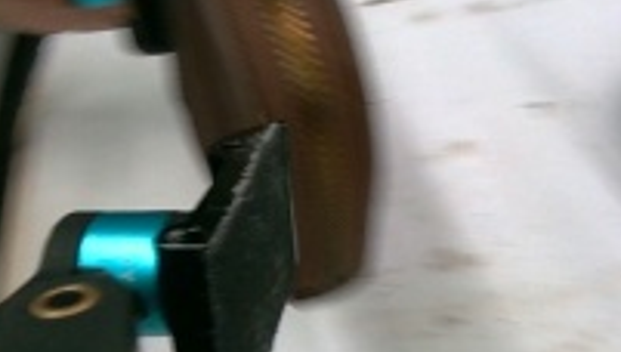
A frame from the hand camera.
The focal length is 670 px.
1. how far is it the spot at pixel x=387, y=66 to the spot at pixel x=616, y=239
In cm, please. Just the number.
18.2
2. Measure how far the spot at pixel x=560, y=63 and the spot at pixel x=616, y=137 are from each other. In cm, please. Just the number.
7.5
3. Next: depth of the spot at pixel x=387, y=66 minus depth of the spot at pixel x=616, y=239. In cm, please. Just the number.
13.9
4. Estimate the extra distance from the camera to the spot at pixel x=560, y=63 compared with the spot at pixel x=492, y=171. In cm, please. Just the number.
6.1
5. camera-to-spot at pixel x=616, y=137 minus camera-to-spot at pixel x=180, y=260? In cm, please. Just the number.
22.6
6. Depth of the spot at pixel x=78, y=23 from the viewer? In cm, please. Just the number.
33.2
7. I'd like to know the distance between the spot at pixel x=180, y=260 and the spot at pixel x=492, y=171. In cm, please. Just the number.
24.6
